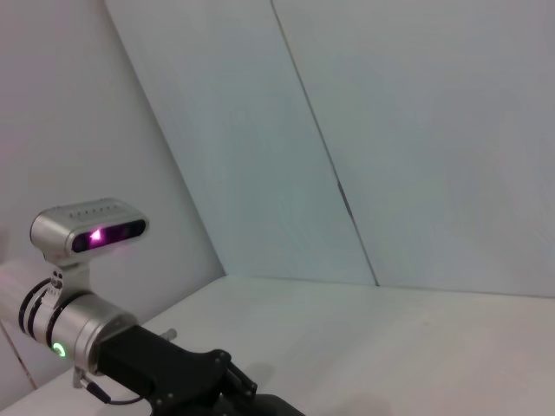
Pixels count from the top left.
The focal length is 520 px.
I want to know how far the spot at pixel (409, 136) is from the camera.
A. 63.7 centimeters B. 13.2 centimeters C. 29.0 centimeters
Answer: A
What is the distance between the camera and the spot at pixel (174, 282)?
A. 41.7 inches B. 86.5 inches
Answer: A
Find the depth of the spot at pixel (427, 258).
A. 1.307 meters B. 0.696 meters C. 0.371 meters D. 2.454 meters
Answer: B
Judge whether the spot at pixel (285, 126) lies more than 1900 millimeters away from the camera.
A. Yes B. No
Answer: B
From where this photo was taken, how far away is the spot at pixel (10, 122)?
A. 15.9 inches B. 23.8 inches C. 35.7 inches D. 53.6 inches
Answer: C
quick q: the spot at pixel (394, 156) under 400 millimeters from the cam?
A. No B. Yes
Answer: A
